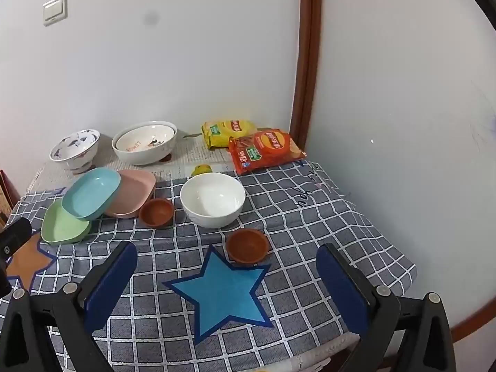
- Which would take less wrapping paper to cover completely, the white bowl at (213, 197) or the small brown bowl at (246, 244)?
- The small brown bowl
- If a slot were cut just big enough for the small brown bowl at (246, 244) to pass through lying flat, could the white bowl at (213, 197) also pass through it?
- No
